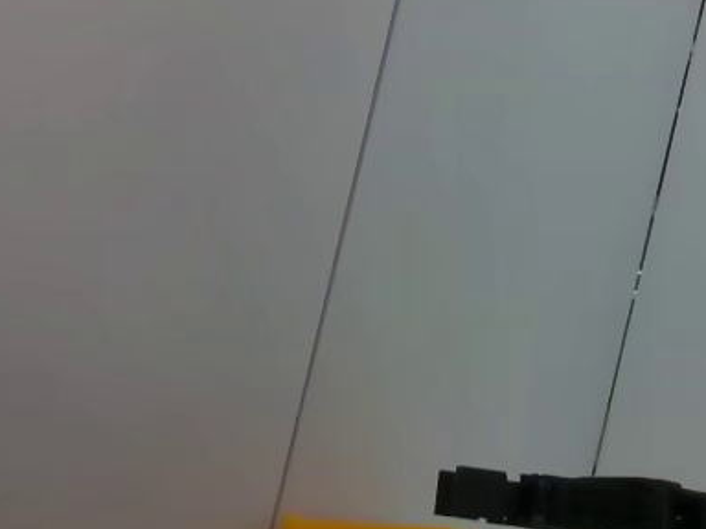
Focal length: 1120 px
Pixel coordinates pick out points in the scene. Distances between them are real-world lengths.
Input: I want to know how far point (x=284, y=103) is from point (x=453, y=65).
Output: about 156 millimeters
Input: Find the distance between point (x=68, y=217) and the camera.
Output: about 494 millimeters
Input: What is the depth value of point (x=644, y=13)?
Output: about 895 millimeters
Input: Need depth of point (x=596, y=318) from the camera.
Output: about 917 millimeters
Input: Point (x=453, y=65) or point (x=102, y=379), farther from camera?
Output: point (x=453, y=65)
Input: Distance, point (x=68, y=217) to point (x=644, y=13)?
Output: about 565 millimeters
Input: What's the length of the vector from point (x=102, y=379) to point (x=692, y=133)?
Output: about 618 millimeters
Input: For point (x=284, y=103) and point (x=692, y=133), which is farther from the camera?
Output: point (x=692, y=133)
